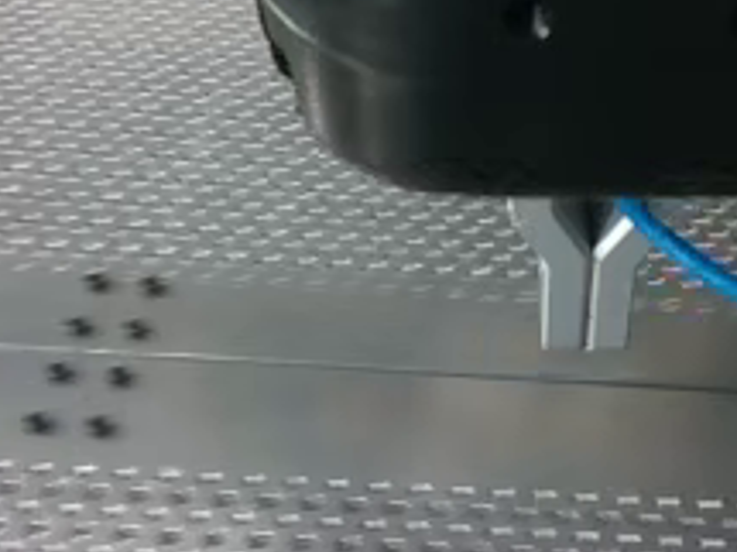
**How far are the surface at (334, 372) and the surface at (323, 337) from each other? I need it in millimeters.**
Approximately 23 millimeters.

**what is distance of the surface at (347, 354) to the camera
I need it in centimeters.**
Approximately 55.4 centimeters.

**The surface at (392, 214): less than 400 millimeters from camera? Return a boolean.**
False

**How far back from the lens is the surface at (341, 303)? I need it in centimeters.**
Approximately 57.8 centimeters.

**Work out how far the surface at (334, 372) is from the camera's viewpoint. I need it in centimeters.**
Approximately 54.8 centimeters.

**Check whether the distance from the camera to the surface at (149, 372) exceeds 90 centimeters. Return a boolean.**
False

